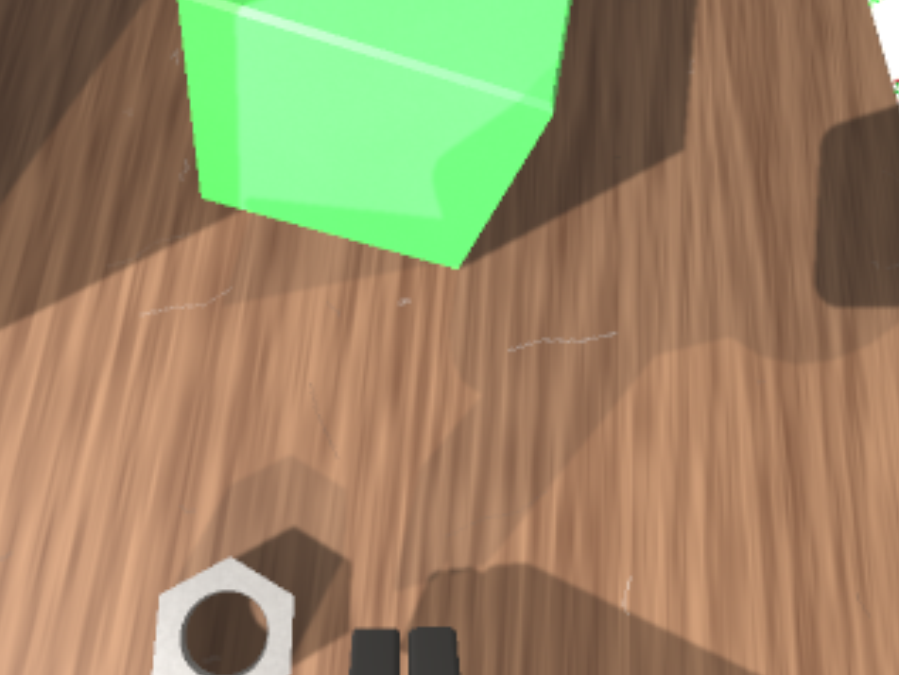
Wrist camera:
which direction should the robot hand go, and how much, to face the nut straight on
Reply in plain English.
Needs 1.1 in left and 0.1 in up to point at the nut.
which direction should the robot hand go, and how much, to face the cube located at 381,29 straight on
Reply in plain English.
Needs 0.1 in left and 2.7 in up to point at the cube located at 381,29.
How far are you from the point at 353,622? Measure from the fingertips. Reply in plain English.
Distance is 0.5 in.
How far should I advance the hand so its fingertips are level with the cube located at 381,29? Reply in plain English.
0.8 in.
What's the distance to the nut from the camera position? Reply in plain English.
Around 3.5 in.
